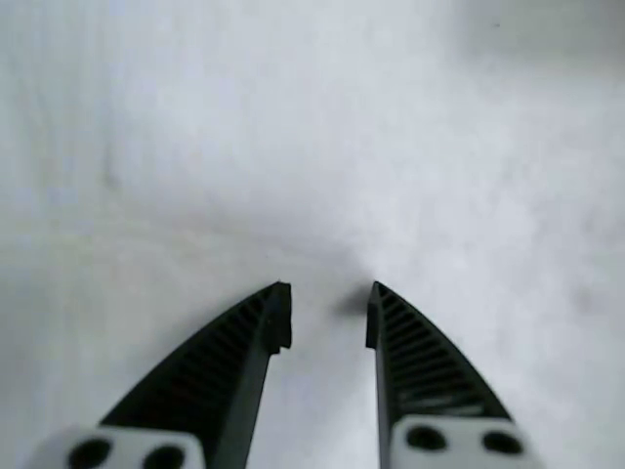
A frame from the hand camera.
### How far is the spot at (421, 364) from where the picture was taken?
Approx. 10.4 cm

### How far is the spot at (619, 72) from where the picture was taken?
Approx. 12.3 cm

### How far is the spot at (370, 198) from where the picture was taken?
Approx. 13.2 cm

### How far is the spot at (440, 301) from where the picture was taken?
Approx. 13.5 cm

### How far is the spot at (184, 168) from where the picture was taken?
Approx. 13.4 cm

